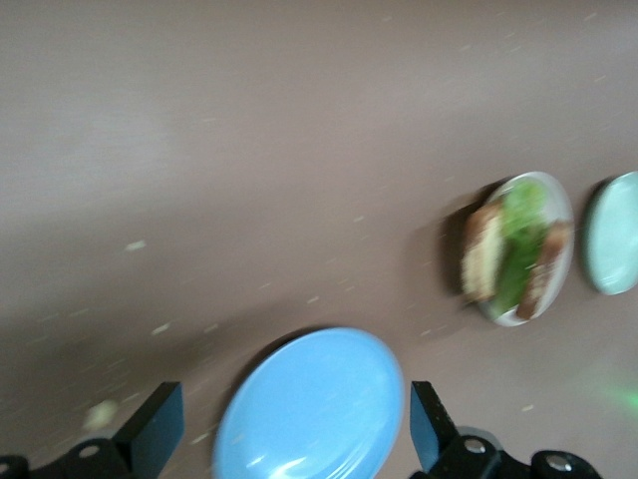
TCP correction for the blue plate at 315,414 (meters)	0.00 right; 0.13 down
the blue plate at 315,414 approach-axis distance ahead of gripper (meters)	0.21
